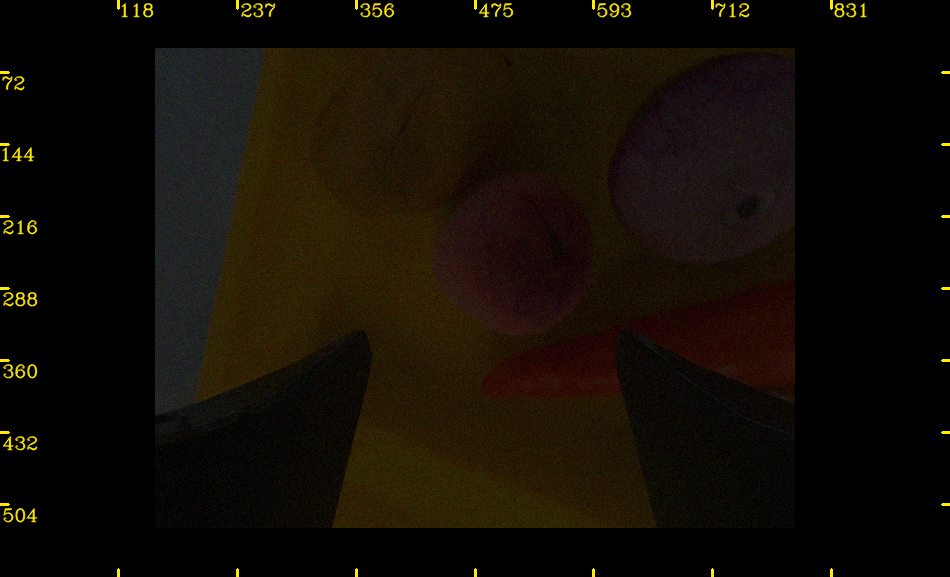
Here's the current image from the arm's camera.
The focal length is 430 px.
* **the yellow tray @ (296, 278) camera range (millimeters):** 208
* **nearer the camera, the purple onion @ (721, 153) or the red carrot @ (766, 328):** purple onion
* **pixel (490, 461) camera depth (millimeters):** 227
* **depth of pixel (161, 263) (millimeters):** 260
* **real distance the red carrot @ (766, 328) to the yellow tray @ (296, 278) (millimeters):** 203
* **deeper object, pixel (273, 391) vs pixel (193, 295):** pixel (193, 295)
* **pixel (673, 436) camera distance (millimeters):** 100
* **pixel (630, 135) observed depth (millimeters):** 142
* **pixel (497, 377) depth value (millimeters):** 199
